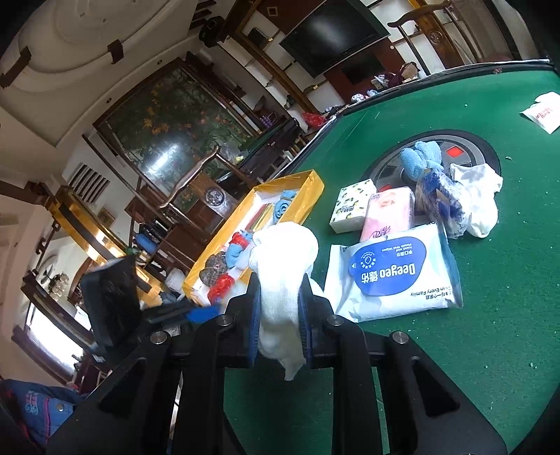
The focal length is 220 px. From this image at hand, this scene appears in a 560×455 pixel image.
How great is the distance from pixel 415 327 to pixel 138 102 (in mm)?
3748

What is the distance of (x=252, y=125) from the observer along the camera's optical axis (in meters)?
3.345

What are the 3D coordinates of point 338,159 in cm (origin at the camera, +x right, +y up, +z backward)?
(13.2, 15.0, -43.5)

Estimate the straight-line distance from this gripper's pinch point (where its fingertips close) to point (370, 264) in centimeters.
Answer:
7.9

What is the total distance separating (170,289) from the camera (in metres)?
2.662

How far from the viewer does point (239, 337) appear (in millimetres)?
71

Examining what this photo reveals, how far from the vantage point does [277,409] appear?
146mm

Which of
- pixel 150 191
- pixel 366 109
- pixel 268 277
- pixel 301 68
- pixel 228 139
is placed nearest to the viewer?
pixel 268 277

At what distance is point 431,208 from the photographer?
6.08 inches

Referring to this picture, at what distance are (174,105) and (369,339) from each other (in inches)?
143.23

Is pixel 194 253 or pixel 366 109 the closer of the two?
pixel 366 109

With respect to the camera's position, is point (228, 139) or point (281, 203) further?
point (228, 139)

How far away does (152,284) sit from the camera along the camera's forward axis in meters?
2.627

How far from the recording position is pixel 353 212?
9.40 inches

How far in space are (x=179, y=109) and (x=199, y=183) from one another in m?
2.631

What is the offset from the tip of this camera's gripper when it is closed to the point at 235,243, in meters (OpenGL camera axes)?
(-0.081, 0.008, -0.276)

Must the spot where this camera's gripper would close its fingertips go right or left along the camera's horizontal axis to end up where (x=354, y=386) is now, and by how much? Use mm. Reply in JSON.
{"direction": "right", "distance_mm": 21}

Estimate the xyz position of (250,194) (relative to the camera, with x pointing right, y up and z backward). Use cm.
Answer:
(-7.0, 8.8, -54.7)

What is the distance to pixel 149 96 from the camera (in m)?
2.442

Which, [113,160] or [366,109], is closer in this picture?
[366,109]

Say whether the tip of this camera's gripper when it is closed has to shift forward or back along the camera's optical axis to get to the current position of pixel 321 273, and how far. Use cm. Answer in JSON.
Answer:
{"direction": "forward", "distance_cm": 11.5}

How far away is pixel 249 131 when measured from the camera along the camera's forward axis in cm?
332.2

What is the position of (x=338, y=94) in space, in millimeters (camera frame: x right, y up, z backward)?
(796, 1733, -2318)

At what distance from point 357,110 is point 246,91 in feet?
10.834

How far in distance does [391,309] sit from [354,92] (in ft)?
9.082

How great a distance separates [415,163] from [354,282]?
14.7 centimetres

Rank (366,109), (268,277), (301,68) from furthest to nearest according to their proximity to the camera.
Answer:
1. (301,68)
2. (366,109)
3. (268,277)
